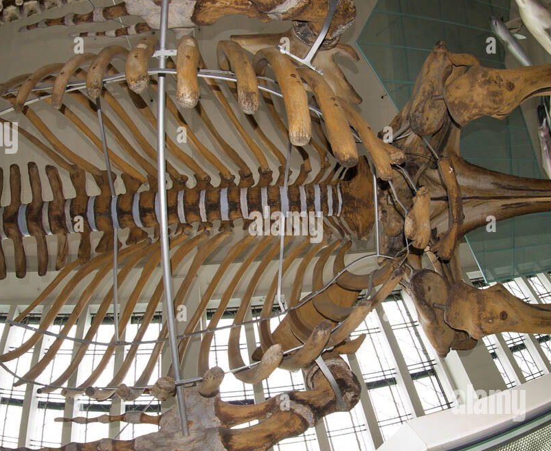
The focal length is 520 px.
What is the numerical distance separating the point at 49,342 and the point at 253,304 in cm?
363

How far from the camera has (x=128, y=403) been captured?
9047mm

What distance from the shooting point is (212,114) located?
911cm

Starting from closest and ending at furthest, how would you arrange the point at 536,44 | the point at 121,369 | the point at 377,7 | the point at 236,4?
1. the point at 236,4
2. the point at 121,369
3. the point at 377,7
4. the point at 536,44

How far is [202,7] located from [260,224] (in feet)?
5.63

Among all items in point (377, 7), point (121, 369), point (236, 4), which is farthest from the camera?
point (377, 7)

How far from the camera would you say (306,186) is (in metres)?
4.69

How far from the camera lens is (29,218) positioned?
4.76 meters

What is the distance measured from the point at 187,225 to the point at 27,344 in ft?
5.62

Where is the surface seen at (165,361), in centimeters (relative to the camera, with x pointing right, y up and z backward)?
(-164, -203, -761)

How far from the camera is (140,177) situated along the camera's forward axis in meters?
4.84

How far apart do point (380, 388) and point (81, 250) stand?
674cm

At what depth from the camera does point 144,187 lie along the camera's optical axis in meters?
8.04

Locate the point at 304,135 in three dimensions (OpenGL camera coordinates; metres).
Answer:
(0.19, 0.56, -3.31)

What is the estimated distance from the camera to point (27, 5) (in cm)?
455

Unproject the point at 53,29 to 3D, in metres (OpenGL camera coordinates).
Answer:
(-3.71, 3.27, -8.94)

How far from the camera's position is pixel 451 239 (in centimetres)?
413

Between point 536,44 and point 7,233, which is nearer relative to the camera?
point 7,233

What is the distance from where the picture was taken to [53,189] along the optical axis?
4.92 m

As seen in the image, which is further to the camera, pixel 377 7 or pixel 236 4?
pixel 377 7

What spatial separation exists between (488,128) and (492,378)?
4333 millimetres

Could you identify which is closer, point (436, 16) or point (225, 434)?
point (225, 434)

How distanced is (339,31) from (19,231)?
10.9 ft
